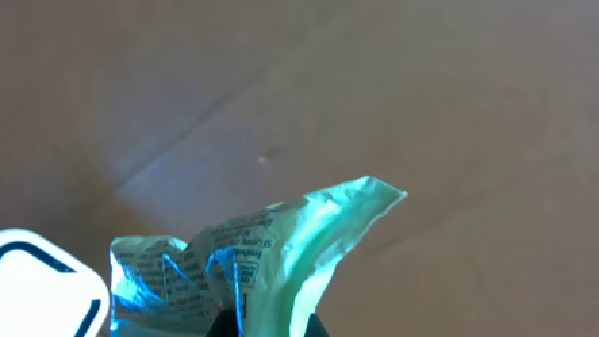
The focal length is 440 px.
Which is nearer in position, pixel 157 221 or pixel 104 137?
pixel 104 137

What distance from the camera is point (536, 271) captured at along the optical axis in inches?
11.37

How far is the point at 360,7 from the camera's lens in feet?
0.754

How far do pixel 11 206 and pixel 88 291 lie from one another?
0.106m

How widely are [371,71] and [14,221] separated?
27.9 cm

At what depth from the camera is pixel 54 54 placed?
259 millimetres

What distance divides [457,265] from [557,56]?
0.454 feet

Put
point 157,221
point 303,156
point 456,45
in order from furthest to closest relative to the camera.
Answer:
point 157,221, point 303,156, point 456,45

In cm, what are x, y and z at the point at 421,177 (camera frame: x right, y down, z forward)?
(7.3, 0.6, 26.8)

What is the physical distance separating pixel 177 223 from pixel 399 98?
0.552 feet

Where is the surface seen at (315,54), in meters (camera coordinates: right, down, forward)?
(0.009, -0.062, 0.242)

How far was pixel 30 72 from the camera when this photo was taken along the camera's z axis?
26.6cm

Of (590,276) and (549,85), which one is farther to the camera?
(590,276)

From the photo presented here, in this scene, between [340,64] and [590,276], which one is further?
[590,276]

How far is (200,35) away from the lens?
0.801ft

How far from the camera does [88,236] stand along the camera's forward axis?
0.314 meters

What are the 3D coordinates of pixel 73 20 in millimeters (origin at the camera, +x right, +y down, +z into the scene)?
(-132, -86, 249)

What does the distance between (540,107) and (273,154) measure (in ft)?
0.493

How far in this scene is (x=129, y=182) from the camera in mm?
290

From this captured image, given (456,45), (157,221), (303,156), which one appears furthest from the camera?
(157,221)

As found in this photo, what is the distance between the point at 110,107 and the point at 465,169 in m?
0.220

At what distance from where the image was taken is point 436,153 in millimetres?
261

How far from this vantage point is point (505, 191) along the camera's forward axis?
0.267 meters
